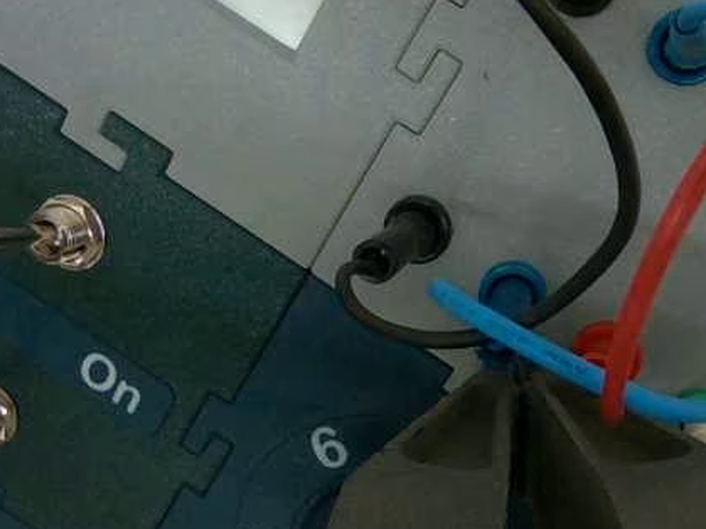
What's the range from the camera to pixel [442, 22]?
0.136 m

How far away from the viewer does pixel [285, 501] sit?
0.173 m

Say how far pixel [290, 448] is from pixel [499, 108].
0.090 m

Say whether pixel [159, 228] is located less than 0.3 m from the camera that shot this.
yes

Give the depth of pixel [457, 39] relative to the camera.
0.136 m

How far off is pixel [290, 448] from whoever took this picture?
0.169 m

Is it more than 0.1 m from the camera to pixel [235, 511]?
yes

